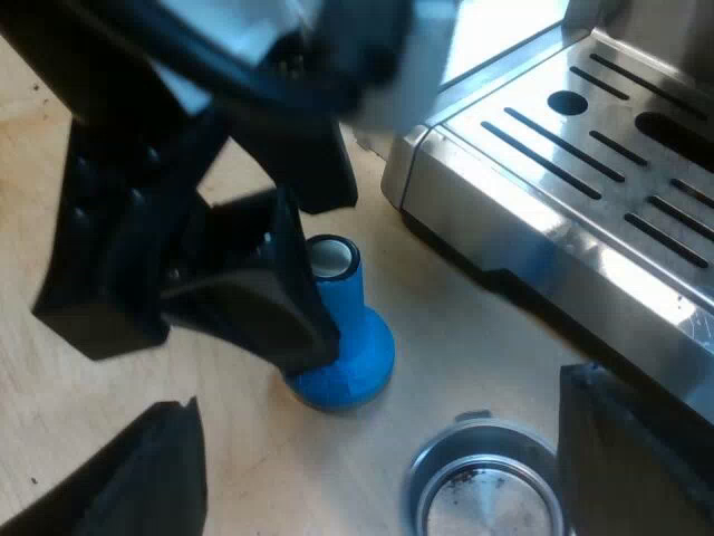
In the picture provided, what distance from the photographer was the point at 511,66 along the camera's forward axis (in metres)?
0.346

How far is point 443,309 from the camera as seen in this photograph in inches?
12.49

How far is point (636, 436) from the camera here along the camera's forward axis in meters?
0.088

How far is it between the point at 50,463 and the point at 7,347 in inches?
2.61

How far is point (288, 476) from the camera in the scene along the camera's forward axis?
268 millimetres

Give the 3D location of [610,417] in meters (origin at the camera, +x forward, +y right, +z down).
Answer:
(0.094, 0.034, 0.019)

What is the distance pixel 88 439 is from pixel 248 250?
162 mm

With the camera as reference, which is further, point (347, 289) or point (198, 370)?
point (198, 370)

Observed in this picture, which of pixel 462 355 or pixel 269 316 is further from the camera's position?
pixel 462 355

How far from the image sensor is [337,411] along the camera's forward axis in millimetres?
285

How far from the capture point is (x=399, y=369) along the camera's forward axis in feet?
0.976

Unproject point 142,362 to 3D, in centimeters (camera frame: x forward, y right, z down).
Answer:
(30.2, -9.9, 3.6)

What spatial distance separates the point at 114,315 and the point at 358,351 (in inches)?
5.75

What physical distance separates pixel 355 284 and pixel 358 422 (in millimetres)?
67

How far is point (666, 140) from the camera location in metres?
0.306

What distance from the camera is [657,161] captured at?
11.62 inches

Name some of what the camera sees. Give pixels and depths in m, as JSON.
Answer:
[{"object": "espresso machine", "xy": [581, 190], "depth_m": 0.284}]

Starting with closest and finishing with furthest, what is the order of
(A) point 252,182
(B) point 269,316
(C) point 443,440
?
(B) point 269,316 < (C) point 443,440 < (A) point 252,182
